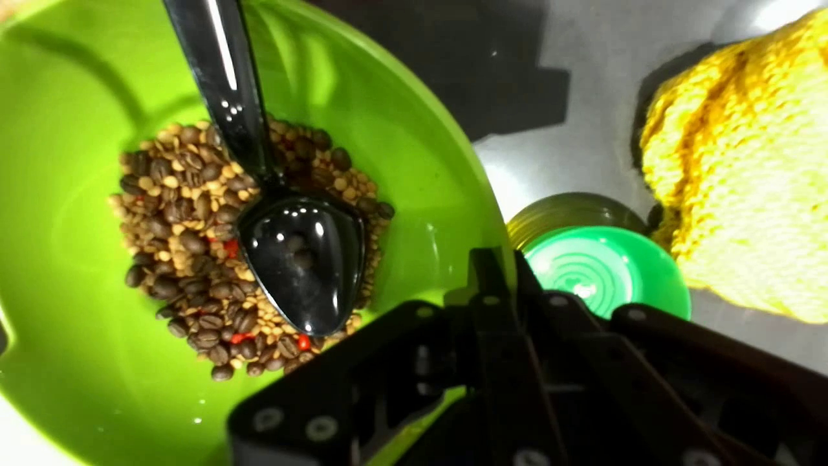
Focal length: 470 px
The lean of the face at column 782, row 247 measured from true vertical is 85°.
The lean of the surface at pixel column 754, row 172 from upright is 70°.
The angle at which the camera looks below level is 73°.
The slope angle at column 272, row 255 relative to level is 5°.
